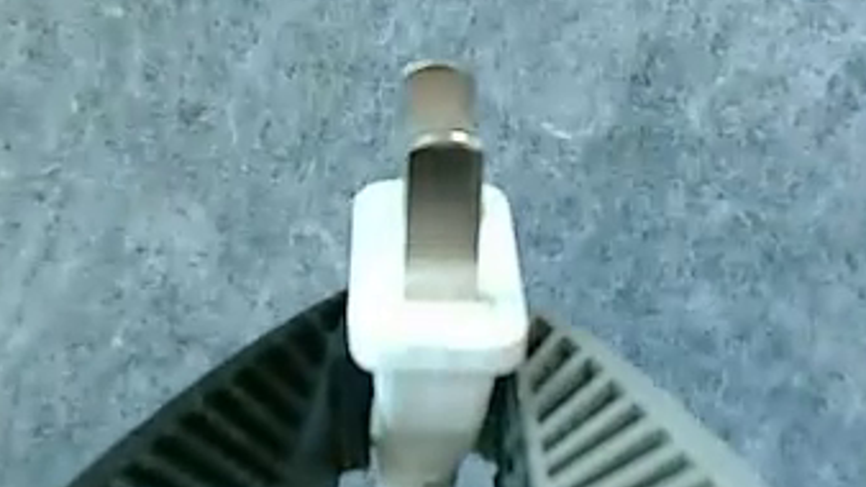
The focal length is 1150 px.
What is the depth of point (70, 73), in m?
0.215
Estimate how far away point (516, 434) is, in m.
0.107
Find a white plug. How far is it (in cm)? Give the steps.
Pixel: (434, 301)
Edges: (349, 324), (526, 324)
Size in the image = 526 − 349 = 177 px
True size ≈ 1.6 cm
Depth = focal length × true size ÷ size in the image = 1150 × 1.6 ÷ 177 = 10.4 cm
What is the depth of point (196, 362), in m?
0.204
